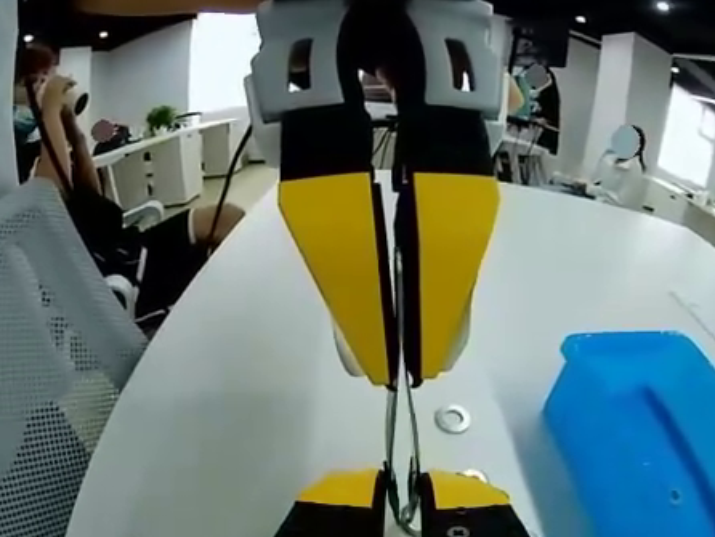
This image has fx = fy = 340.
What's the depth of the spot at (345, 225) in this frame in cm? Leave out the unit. 7.1
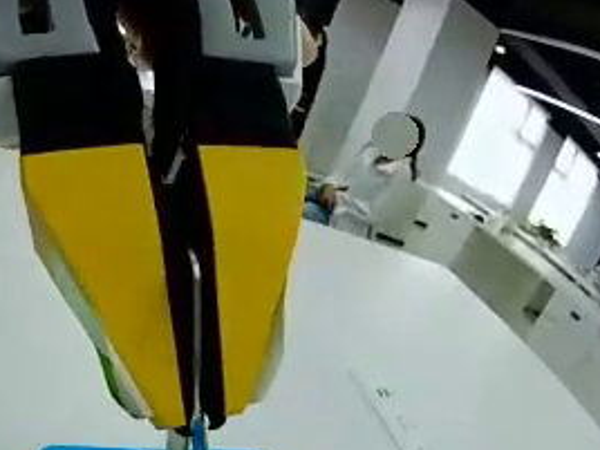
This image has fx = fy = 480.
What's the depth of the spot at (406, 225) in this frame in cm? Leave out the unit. 373.4
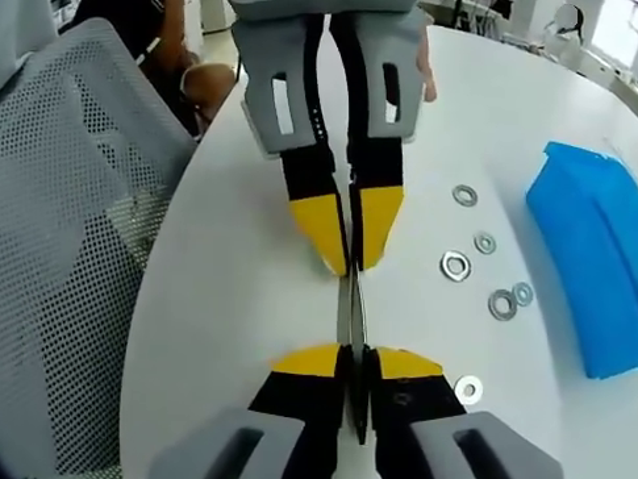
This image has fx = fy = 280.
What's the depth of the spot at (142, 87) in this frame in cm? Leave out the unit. 16.5
